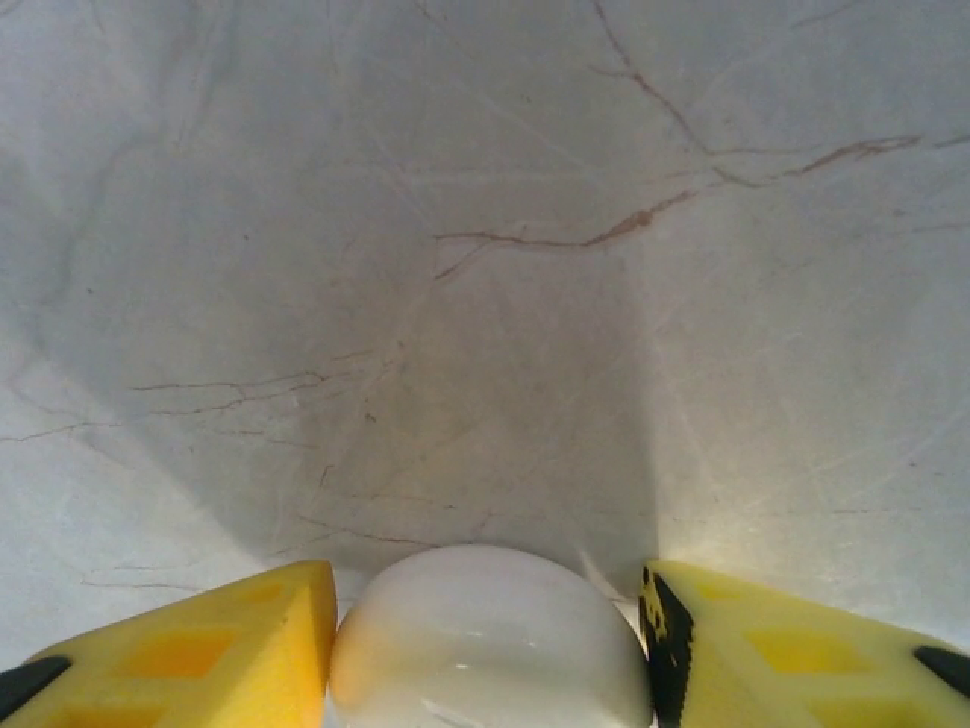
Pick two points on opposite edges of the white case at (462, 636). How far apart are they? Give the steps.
Real size ~ 4.3 cm
Endpoints: (338, 636), (635, 636)
Apparent size = 635 - 338 = 297 px
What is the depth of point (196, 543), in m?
0.102
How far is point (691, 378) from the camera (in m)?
0.076
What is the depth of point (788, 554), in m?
0.086
